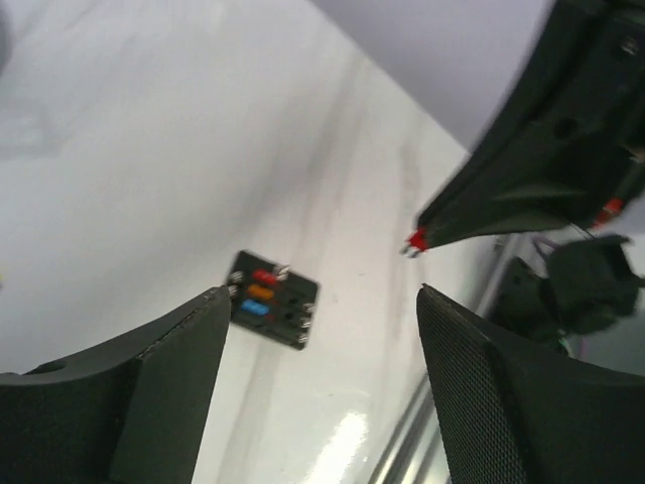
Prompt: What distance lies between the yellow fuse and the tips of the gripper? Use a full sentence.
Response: Distance from the claw tips to the yellow fuse is estimated at 7.5 in.

